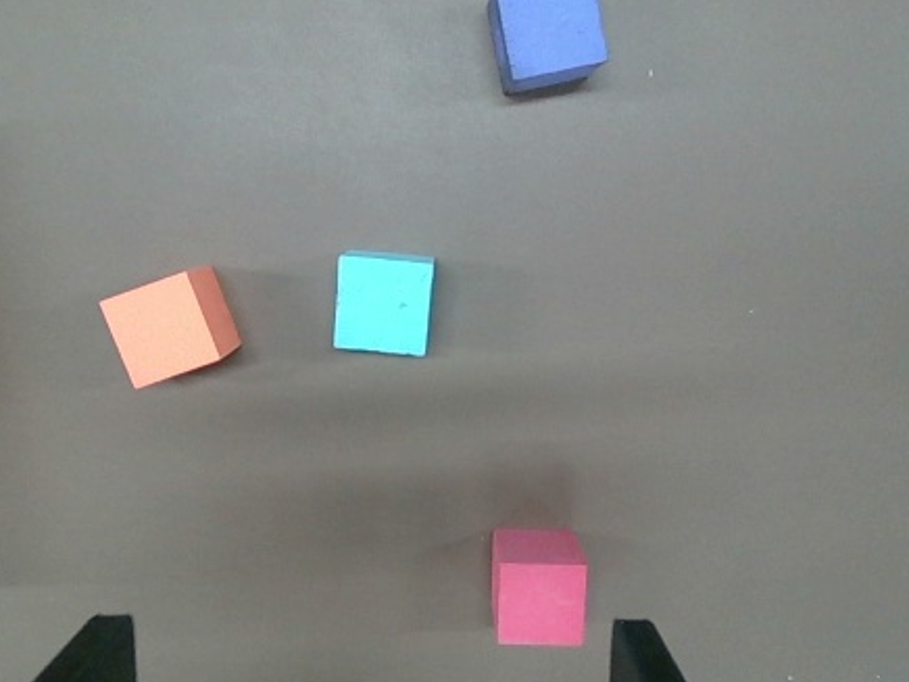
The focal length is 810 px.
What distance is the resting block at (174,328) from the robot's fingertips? It measures 378 mm.
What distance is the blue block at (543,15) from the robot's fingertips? It measures 407 mm.
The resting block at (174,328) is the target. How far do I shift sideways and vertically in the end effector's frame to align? Shift 149 mm left and 34 mm up.
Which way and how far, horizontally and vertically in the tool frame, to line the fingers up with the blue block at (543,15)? You'd move 78 mm right and 221 mm up.
